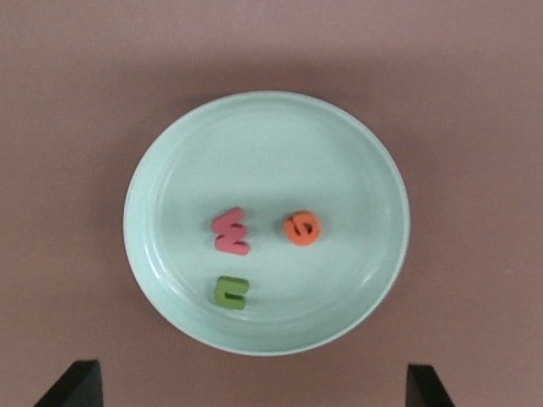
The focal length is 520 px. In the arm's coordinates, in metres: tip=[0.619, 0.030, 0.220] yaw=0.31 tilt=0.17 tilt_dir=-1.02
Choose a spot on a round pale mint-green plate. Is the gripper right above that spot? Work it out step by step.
Round pale mint-green plate: at (272, 154)
Going straight down, the gripper lands at: (262, 185)
Offset right in the picture ~ 0.009 m
Offset up in the picture ~ 0.024 m
Picture right, in the arm's axes = (cos(yaw), sin(yaw)) = (cos(0.31), sin(0.31)) = (0.952, 0.305)
Picture up, in the arm's axes = (-sin(yaw), cos(yaw)) = (-0.305, 0.952)
Move = offset right * picture right + offset up * picture up = 0.009 * (0.952, 0.305) + 0.024 * (-0.305, 0.952) = (0.001, 0.026) m
New position = tip + move = (0.619, 0.030) + (0.001, 0.026) = (0.620, 0.056) m
Length of the move = sqrt(0.001**2 + 0.026**2) = 0.026 m
Lined up (within 0.02 m)? 0.026 >= 0.02, so no
